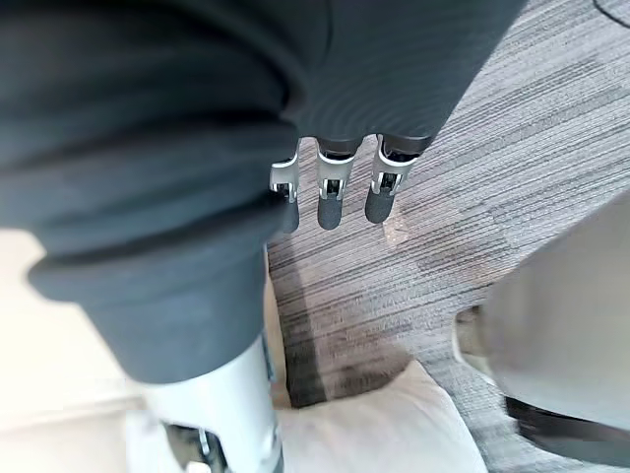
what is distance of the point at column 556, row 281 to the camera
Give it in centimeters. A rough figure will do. Depth: 13 cm.
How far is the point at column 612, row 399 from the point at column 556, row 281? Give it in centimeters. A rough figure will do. My estimate is 5 cm.
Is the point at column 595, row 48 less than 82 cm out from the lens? yes
